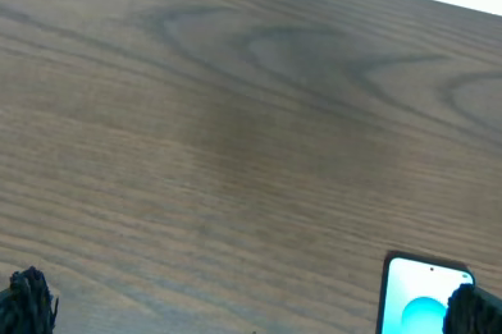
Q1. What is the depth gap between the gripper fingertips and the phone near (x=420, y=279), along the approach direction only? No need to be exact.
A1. 0.19 meters

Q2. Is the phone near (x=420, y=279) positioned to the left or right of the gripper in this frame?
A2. right

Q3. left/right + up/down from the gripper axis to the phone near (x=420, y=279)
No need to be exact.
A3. 0.14 meters to the right, 0.16 meters down

